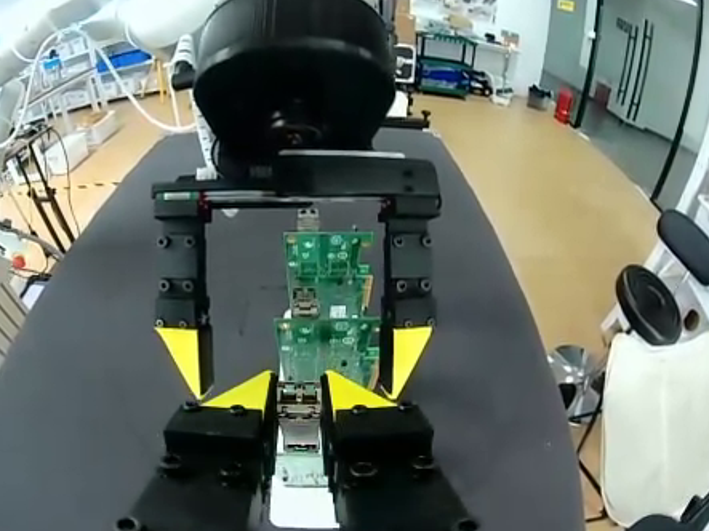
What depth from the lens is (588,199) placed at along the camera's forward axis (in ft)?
6.968

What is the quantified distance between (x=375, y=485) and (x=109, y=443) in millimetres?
312

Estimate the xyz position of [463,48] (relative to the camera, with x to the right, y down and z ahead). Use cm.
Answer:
(137.8, -252.6, 326.2)

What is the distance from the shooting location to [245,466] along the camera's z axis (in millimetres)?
69

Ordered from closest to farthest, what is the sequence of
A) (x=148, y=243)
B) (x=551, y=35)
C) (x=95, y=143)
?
(x=148, y=243)
(x=95, y=143)
(x=551, y=35)

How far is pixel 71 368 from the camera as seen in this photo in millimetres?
273

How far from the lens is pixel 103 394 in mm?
263

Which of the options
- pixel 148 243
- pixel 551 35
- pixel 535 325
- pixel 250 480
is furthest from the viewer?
pixel 551 35

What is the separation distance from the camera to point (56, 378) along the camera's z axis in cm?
25.9

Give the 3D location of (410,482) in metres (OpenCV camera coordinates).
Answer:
(0.014, 0.050, 0.066)

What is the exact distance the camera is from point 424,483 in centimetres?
6.5

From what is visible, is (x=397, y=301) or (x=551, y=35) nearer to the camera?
(x=397, y=301)

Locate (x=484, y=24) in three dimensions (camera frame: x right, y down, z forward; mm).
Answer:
(1701, -2884, 3138)

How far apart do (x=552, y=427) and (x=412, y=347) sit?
25.7cm

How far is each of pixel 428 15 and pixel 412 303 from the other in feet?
13.663

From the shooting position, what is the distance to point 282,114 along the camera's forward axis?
0.321 feet

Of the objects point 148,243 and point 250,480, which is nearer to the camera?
point 250,480

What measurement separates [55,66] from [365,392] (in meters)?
3.949

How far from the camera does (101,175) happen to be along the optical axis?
6.710 feet

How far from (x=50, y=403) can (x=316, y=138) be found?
396mm

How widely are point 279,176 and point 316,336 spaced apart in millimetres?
100

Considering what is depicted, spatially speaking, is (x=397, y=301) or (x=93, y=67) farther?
(x=93, y=67)

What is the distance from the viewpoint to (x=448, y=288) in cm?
41.0
